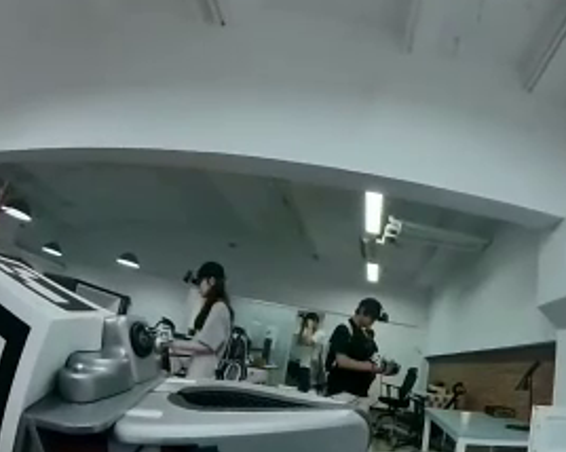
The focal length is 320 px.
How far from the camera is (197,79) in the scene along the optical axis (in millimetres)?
2414

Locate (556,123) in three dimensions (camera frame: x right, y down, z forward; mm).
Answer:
(1821, -868, 1720)

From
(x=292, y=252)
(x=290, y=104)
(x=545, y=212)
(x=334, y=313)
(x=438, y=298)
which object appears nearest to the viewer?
(x=545, y=212)

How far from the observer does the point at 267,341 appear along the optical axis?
250.47 inches

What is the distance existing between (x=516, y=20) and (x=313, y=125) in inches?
60.17

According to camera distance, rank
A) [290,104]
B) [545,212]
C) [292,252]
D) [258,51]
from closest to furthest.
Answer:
[545,212] < [290,104] < [258,51] < [292,252]

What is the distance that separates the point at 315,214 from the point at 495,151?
386.3cm

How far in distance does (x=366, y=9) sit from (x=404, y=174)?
1358 millimetres

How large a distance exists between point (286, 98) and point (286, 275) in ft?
15.752

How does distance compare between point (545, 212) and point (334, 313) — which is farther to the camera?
point (334, 313)

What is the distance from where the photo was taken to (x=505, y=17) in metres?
1.677

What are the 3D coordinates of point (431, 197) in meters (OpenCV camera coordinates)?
(0.875, -0.204, 1.818)

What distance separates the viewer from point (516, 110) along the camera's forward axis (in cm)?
182.2

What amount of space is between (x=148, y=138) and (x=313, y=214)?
3.541 m

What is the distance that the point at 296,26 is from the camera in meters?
2.439

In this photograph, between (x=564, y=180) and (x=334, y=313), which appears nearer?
(x=564, y=180)

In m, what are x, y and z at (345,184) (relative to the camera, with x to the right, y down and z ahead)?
(0.369, -0.260, 2.000)

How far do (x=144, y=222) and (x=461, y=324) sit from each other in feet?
23.778

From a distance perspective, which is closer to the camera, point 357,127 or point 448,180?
point 448,180

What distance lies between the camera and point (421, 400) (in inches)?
148.65

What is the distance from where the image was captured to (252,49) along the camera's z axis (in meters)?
2.418

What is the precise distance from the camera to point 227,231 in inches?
287.62

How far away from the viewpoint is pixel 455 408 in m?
3.238
